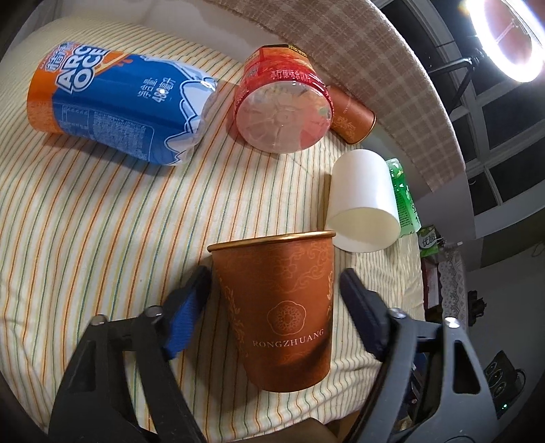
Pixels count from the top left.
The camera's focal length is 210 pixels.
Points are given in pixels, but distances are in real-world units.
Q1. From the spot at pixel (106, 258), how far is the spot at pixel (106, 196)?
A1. 39 mm

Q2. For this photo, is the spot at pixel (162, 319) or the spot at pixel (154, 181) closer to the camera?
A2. The spot at pixel (162, 319)

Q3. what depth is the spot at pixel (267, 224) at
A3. 171 mm

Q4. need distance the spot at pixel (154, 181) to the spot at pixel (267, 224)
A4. 93 mm

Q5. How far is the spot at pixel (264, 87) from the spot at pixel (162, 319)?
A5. 152 mm

